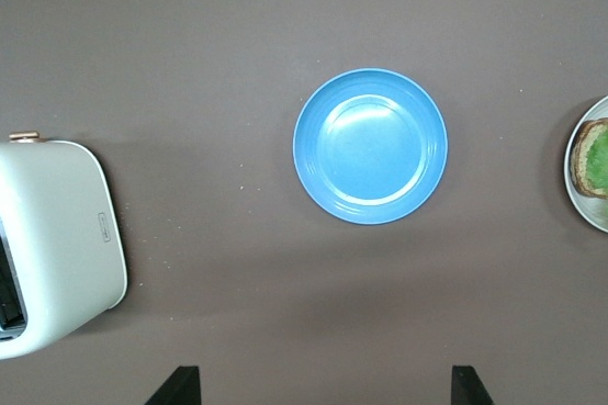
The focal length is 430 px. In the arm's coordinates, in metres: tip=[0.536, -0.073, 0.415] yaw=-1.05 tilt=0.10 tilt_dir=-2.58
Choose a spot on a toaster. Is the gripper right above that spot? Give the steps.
Toaster: pixel (52, 247)
Where the gripper would land: (345, 203)
Error right in the picture ≈ -0.305 m
Error up in the picture ≈ -0.017 m
Picture right, in the arm's axes = (cos(yaw), sin(yaw)) = (cos(-1.05), sin(-1.05)) = (0.498, -0.867)
Picture up, in the arm's axes = (-sin(yaw), cos(yaw)) = (0.867, 0.498)
Move = error right · picture right + error up · picture up = -0.305 · (0.498, -0.867) + (-0.017) · (0.867, 0.498) = (-0.167, 0.256) m
New position = tip + move = (0.536, -0.073) + (-0.167, 0.256) = (0.369, 0.183) m
Distance to move = √((-0.167)² + 0.256²) = 0.306 m
Lined up (within 0.02 m)? 0.306 ≥ 0.02, so no
